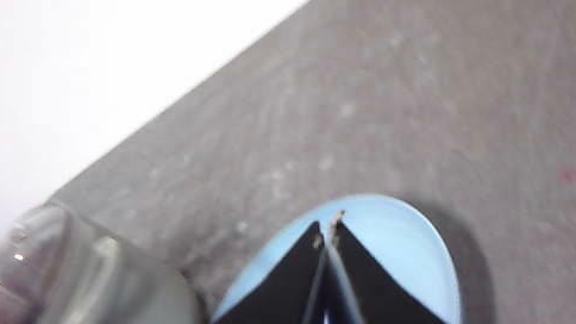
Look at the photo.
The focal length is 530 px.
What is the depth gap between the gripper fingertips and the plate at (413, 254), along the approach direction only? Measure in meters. 0.160 meters
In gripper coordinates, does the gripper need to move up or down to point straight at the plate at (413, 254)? down
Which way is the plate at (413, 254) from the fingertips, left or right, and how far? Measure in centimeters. right by 5.3 centimeters
